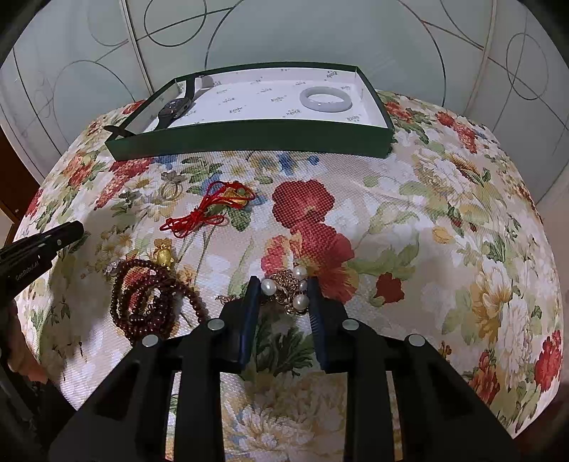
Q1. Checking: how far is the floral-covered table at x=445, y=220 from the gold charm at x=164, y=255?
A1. 22.4 centimeters

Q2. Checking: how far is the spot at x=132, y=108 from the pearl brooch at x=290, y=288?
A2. 49.2 centimeters

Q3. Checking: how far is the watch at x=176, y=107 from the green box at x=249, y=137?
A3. 16.1 centimeters

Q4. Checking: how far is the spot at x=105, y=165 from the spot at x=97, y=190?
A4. 5.6 centimeters

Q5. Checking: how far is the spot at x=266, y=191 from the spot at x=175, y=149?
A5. 12.2 centimeters

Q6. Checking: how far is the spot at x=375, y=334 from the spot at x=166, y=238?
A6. 15.4 centimeters

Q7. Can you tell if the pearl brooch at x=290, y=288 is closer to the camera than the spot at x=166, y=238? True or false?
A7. true

